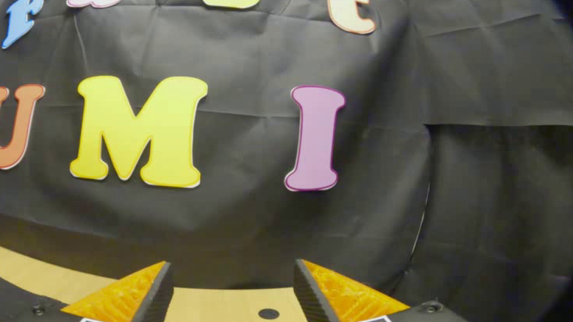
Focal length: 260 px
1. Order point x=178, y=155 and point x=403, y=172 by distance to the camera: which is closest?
point x=178, y=155
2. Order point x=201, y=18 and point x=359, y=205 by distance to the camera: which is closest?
point x=201, y=18
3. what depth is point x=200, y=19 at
55.9 cm
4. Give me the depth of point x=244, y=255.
62.1 cm
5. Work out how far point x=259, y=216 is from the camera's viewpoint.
61.1 cm
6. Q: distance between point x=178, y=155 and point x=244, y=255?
34.7 cm
